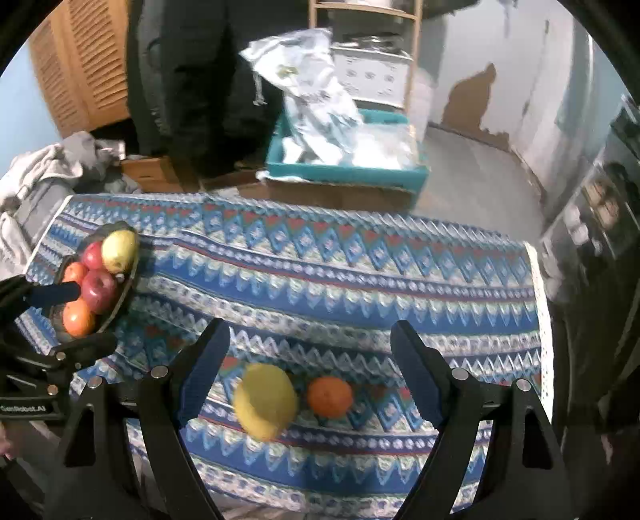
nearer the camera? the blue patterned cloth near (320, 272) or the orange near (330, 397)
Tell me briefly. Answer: It looks like the orange is nearer.
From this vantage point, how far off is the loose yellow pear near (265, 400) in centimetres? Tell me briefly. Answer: Depth: 19.5 cm.
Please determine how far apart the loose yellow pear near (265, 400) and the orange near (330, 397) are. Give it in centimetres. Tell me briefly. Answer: Roughly 6.2 cm.
